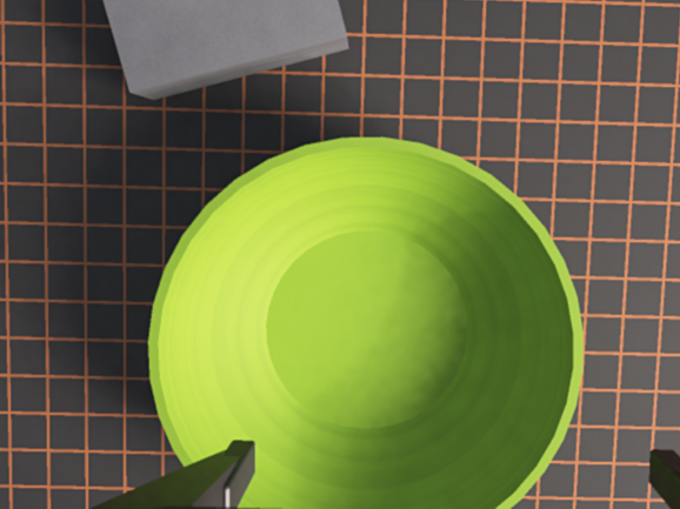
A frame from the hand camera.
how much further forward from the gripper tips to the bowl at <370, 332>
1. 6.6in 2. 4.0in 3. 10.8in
2.
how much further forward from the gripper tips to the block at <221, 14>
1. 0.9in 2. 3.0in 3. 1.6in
2.
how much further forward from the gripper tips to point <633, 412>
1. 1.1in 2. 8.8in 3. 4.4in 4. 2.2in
3.
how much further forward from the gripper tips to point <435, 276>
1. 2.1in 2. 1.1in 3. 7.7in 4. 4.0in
4.
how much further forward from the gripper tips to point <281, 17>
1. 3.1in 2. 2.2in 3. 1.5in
1.
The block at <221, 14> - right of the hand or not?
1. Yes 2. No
2.
